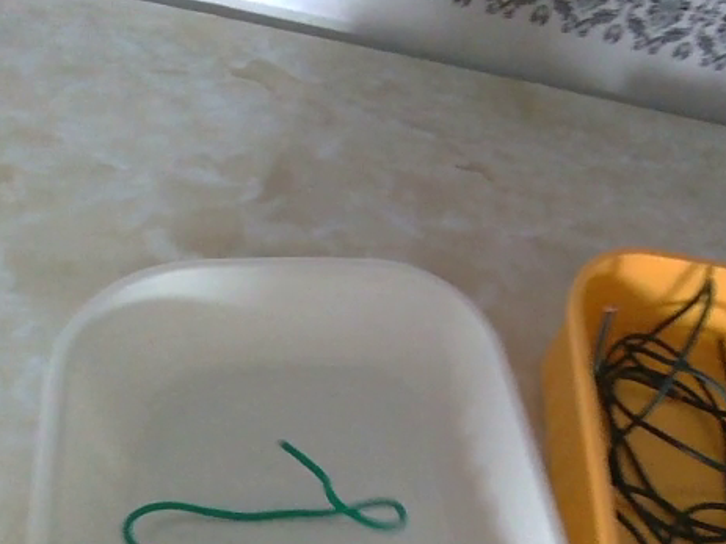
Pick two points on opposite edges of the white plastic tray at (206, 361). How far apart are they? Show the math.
Actual span: about 16.3 cm
Edge pixels: (33, 493), (548, 493)
Span in the image = 548 - 33 = 515 px
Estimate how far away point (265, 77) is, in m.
0.403
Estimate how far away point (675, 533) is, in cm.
29.0
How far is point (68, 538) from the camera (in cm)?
18.3
